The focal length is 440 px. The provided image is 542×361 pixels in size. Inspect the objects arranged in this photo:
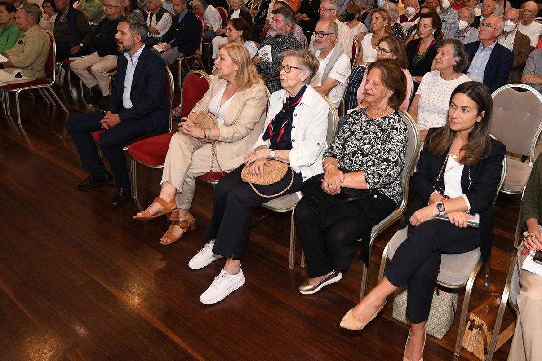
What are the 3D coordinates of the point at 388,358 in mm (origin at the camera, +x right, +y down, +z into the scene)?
(601, 889, 2241)

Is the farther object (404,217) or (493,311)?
(404,217)

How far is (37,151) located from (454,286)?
14.4 feet

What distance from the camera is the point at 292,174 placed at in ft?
8.87

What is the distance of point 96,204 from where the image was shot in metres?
3.85

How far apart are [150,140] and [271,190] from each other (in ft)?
4.12

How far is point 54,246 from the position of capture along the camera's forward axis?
11.0ft

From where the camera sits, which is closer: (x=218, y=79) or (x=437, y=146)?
(x=437, y=146)

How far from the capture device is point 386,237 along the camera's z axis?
10.2 ft

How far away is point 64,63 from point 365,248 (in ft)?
17.8

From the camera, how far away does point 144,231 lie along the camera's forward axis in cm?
347

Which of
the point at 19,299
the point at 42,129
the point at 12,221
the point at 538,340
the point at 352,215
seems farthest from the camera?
the point at 42,129

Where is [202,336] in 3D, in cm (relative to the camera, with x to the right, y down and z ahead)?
(-34, 81, 250)

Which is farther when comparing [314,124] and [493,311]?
[314,124]

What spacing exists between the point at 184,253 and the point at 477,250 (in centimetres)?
194

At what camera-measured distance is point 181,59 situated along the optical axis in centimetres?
641

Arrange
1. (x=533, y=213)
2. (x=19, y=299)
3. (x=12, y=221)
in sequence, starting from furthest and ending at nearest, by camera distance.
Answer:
(x=12, y=221), (x=19, y=299), (x=533, y=213)

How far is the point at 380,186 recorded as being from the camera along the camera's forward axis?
94.7 inches

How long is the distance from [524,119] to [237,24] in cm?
280

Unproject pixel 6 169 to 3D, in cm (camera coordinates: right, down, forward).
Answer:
(-242, -14, 455)

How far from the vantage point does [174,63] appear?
7.09m

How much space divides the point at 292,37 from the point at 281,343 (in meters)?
2.95

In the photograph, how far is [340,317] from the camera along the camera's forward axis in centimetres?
254
